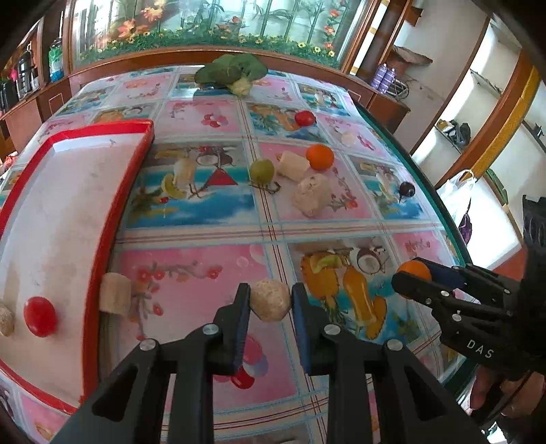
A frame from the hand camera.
If pixel size alone were used to judge real size, would that method underestimate or overestimate the green fruit near x=262, y=170 relative to the red fruit near x=304, y=118? Format: JSON
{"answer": "overestimate"}
Suppose a lens blur is added that grows stronger with distance from the camera. Which of the green fruit near x=262, y=170 or the red fruit near x=304, y=118 would be less blurred? Format: JSON
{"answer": "the green fruit"}
